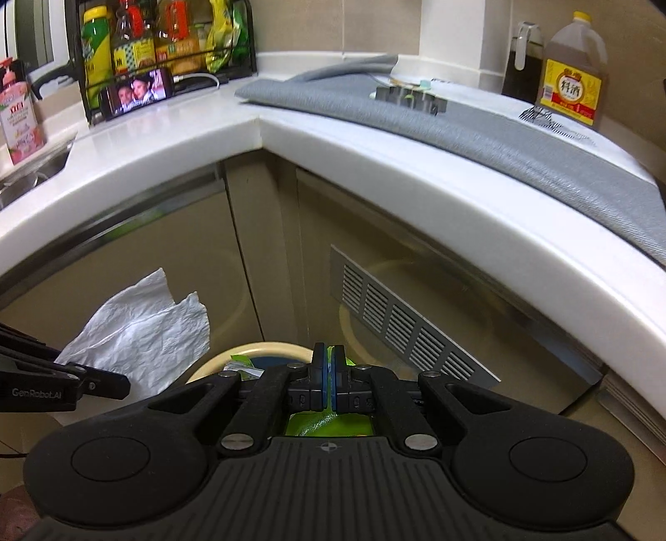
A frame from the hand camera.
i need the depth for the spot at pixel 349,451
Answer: Somewhere near 2.2 in.
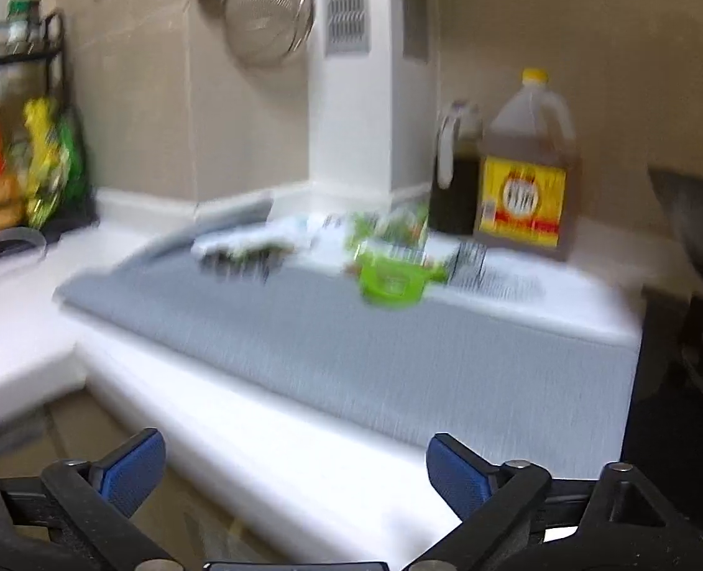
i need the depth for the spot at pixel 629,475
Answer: Somewhere near 3.1 in.
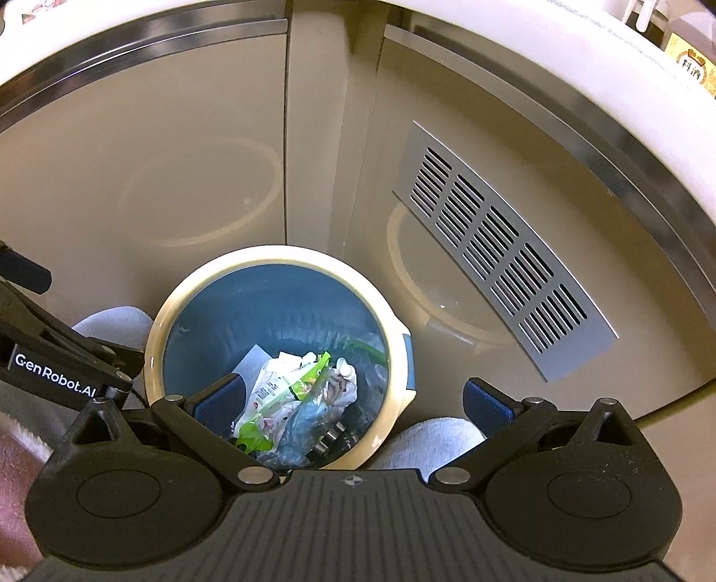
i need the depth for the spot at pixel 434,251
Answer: Somewhere near 11.9 in.
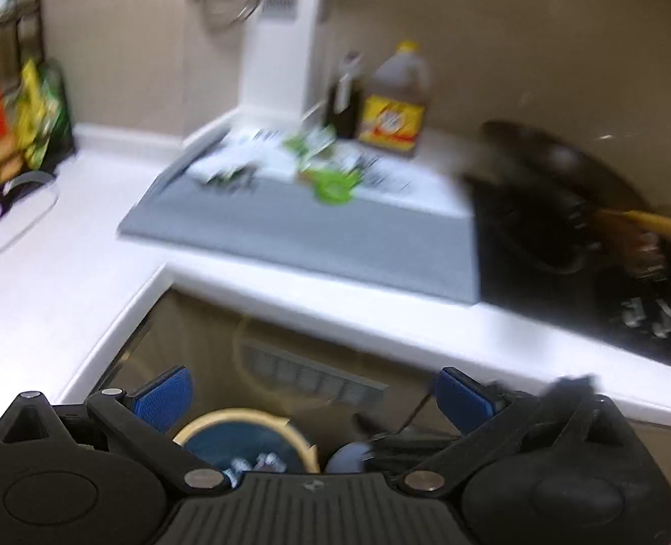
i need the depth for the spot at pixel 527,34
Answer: Somewhere near 24.8 in.
